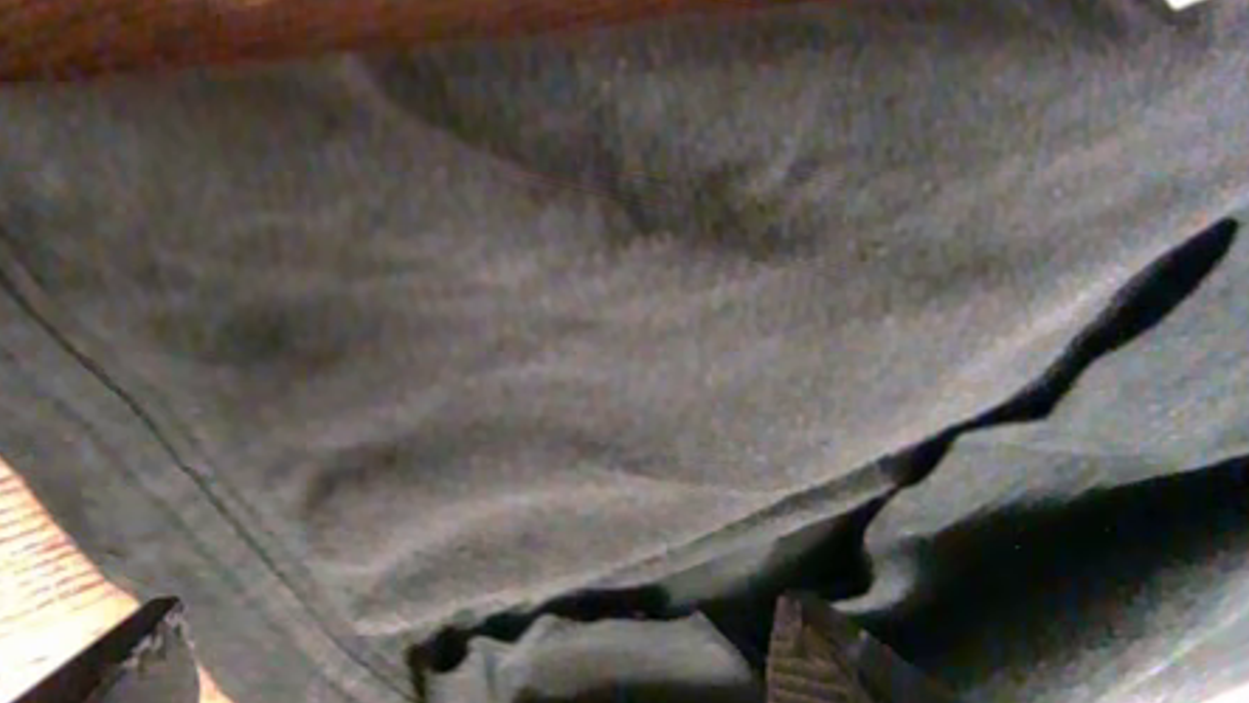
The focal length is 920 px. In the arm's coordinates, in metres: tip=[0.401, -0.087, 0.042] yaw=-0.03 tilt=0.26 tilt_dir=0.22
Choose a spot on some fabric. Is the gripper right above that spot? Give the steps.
Fabric: pixel (482, 350)
Going straight down, the gripper lands at: (407, 423)
Offset right in the picture ≈ 0.012 m
Offset up in the picture ≈ 0.011 m
Picture right, in the arm's axes = (cos(yaw), sin(yaw)) = (cos(-0.03), sin(-0.03)) = (1.000, -0.030)
Picture up, in the arm's axes = (-sin(yaw), cos(yaw)) = (0.030, 1.000)
Move = offset right × picture right + offset up × picture up = 0.012 × (1.000, -0.030) + 0.011 × (0.030, 1.000) = (0.012, 0.011) m
New position = tip + move = (0.401, -0.087) + (0.012, 0.011) = (0.413, -0.076) m
Distance to move = √(0.012² + 0.011²) = 0.016 m
Lined up (within 0.02 m)? 0.016 < 0.02, so yes
